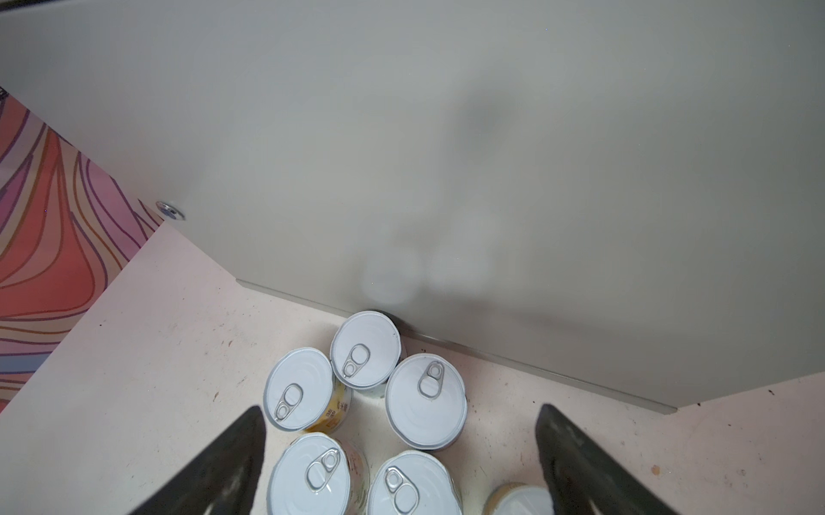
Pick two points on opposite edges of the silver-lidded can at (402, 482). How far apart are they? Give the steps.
Physical span ≈ 6.6 cm
Opposite edges: (372, 482), (453, 482)
Span in pixels = 453 − 372 = 81 px
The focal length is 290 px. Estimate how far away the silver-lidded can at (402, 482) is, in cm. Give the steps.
Depth = focal length × physical span / span in pixels = 290 × 6.6 / 81 = 23.6 cm
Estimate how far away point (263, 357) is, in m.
0.38
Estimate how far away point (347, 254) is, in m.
0.24
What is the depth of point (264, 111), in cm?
13.9
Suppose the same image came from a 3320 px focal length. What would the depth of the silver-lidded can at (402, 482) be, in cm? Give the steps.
Depth = focal length × physical span / span in pixels = 3320 × 6.6 / 81 = 270.5 cm
